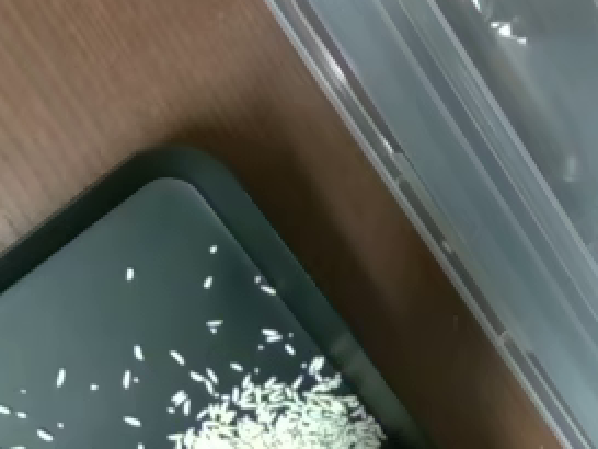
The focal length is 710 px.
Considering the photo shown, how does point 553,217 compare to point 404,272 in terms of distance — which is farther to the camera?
point 404,272

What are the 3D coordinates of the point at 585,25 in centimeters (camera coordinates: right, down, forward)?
(12.6, -8.7, 31.8)

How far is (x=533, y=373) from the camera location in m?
0.313

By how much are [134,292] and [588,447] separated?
0.704 ft

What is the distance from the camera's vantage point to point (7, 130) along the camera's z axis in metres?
0.265

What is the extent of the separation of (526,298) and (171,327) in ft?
0.484

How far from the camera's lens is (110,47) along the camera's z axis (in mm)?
274

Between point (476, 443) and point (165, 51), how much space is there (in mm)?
211

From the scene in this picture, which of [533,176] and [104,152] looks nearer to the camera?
[533,176]

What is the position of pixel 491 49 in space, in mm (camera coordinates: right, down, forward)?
(82, -74, 307)

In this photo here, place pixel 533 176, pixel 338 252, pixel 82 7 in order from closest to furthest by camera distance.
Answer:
pixel 533 176, pixel 82 7, pixel 338 252

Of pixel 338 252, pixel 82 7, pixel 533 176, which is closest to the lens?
pixel 533 176

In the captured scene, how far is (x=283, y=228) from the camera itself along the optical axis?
0.289 meters

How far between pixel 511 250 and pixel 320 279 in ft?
0.259

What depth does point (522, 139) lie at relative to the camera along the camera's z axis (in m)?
0.309

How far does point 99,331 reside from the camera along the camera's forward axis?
0.272 meters

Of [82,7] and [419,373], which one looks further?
[419,373]

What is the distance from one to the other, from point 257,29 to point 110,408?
0.525ft

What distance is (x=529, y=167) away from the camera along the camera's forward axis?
0.204 m

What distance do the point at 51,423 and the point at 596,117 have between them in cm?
26.3

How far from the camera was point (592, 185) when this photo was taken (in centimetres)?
31.9

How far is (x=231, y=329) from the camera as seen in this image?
284 millimetres

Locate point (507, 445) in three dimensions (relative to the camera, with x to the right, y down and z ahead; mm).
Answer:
(92, 99, 314)
